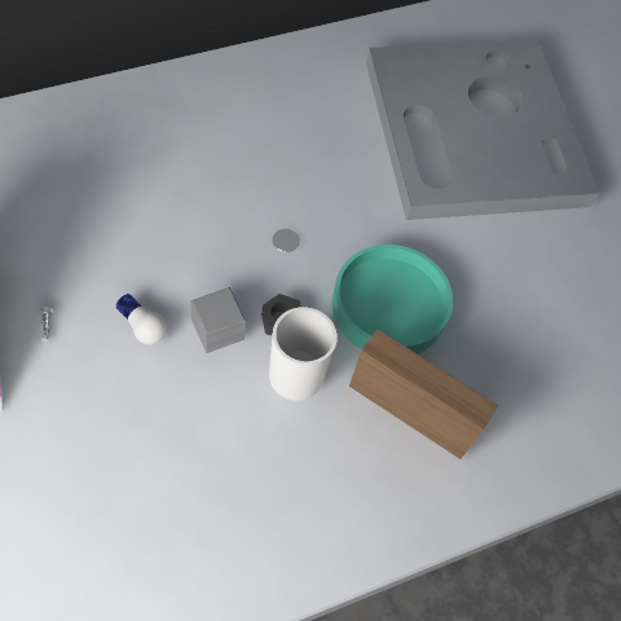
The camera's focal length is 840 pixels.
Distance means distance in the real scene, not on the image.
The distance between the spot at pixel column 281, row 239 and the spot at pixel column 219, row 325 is 12.4 cm.
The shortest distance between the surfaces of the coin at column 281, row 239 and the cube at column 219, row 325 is 7.4 cm.
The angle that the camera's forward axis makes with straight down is 30 deg.
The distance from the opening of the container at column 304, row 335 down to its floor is 6.5 cm.
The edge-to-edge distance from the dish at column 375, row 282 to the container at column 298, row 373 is 3.3 cm.
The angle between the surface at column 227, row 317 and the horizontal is 1 deg.
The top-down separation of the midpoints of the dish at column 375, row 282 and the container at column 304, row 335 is 10.7 cm.
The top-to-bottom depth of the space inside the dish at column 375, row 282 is 1.7 cm.
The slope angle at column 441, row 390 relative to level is 0 deg.
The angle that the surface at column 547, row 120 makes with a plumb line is 90 deg.
